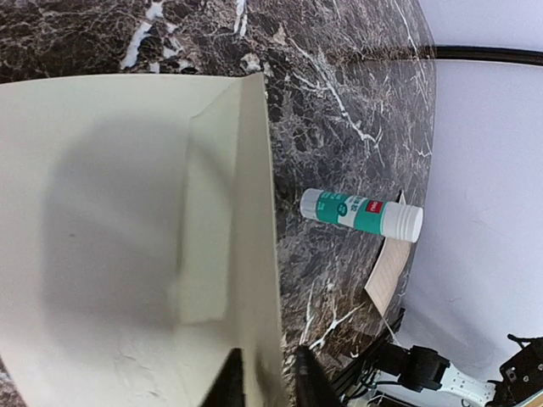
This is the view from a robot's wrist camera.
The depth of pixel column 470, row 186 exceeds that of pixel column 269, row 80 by 433 mm.
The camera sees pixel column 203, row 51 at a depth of 134 mm.
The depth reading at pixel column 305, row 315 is 260 mm.
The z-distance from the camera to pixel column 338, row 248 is 286 mm.
